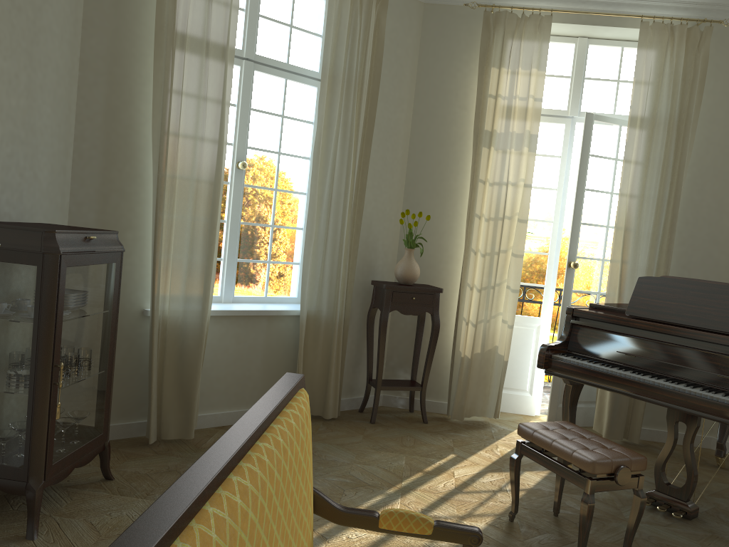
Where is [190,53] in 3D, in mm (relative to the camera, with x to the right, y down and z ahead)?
(-1102, -1395, 3997)

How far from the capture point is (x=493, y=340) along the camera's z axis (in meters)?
5.38

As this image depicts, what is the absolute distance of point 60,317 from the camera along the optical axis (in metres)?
2.85

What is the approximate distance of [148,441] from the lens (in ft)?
13.6

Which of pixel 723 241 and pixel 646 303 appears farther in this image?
pixel 723 241

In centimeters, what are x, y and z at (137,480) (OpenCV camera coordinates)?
(-127, 116, 354)

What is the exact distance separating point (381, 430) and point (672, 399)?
2.17 metres

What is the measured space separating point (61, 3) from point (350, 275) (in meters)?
2.65

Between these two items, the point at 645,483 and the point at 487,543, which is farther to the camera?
the point at 645,483

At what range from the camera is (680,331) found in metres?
3.65

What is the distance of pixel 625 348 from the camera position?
390 centimetres

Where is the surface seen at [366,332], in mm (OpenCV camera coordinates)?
(15, 507, 5386)

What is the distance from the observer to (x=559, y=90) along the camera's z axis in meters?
5.59

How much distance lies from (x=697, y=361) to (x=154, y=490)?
3.10 metres

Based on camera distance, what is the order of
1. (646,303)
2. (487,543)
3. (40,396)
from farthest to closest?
(646,303) > (487,543) > (40,396)

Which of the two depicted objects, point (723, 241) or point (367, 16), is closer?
point (367, 16)

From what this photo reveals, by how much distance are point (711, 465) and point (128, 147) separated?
4823 millimetres

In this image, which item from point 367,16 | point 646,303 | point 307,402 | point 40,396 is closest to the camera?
point 307,402

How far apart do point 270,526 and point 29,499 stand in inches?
83.7

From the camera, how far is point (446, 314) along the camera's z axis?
18.0 ft

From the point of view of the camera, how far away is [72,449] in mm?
3088

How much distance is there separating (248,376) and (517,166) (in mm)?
2732

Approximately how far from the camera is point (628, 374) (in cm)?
367
